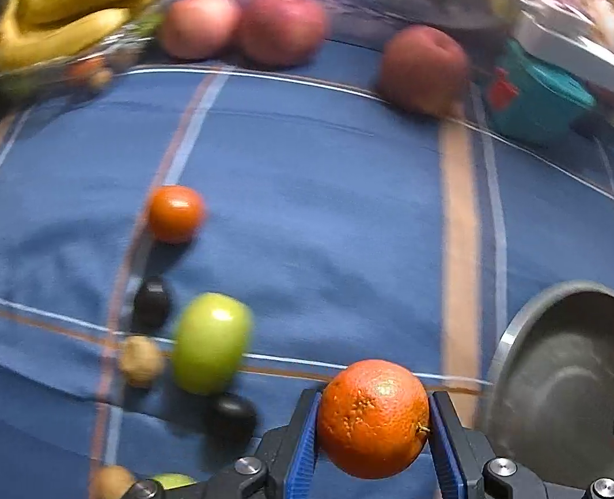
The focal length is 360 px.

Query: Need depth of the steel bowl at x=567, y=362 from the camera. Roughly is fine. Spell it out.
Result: twenty centimetres
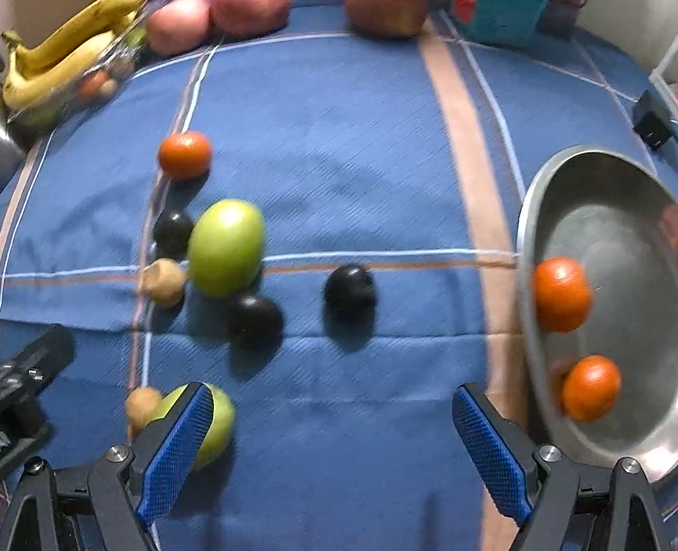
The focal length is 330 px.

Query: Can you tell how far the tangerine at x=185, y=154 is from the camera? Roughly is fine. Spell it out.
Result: seventeen centimetres
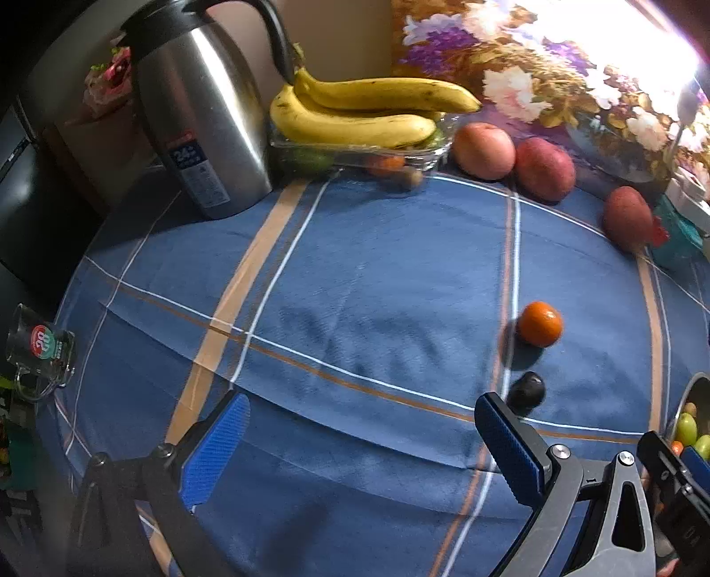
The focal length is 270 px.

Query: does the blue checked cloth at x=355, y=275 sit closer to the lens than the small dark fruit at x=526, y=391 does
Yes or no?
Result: no
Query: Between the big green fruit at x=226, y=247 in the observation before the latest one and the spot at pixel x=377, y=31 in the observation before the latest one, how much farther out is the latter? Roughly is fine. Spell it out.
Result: nine centimetres
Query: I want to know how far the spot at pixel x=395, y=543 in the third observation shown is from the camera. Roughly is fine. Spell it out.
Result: fourteen centimetres
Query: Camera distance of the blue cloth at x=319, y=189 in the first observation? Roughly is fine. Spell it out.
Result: twenty-three centimetres
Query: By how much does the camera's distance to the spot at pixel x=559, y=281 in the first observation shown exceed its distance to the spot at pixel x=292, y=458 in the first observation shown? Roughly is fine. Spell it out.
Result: fifteen centimetres
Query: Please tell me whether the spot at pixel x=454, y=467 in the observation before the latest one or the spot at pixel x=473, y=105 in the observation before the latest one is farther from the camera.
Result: the spot at pixel x=473, y=105 in the observation before the latest one
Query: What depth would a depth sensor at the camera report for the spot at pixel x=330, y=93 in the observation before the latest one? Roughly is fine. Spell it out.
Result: twenty-one centimetres
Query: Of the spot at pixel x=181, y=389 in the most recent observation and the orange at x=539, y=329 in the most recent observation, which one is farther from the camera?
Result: the spot at pixel x=181, y=389 in the most recent observation
